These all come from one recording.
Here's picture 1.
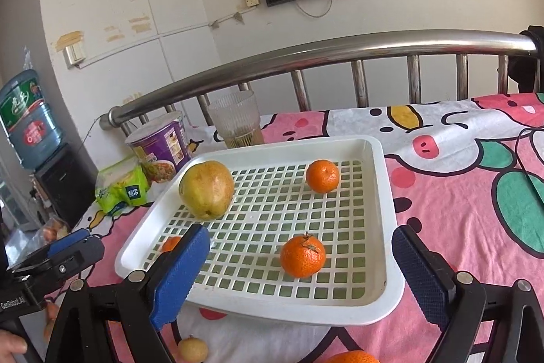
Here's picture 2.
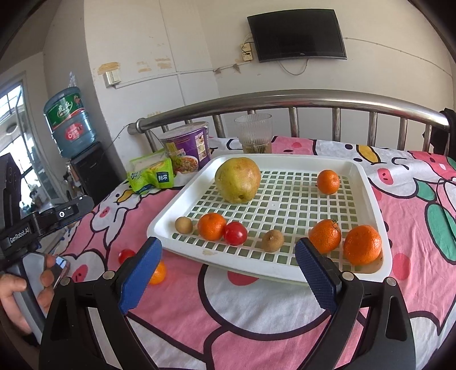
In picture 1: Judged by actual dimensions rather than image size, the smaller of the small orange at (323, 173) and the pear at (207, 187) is the small orange.
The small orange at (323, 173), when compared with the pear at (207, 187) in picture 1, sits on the right.
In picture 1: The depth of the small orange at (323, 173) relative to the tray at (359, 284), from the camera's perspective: farther.
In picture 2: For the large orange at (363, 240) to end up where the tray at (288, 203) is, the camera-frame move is 39 millimeters left, 29 millimeters up and 128 millimeters forward.
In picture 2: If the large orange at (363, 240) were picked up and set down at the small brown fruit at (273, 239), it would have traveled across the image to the left.
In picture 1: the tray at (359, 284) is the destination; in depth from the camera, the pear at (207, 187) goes closer
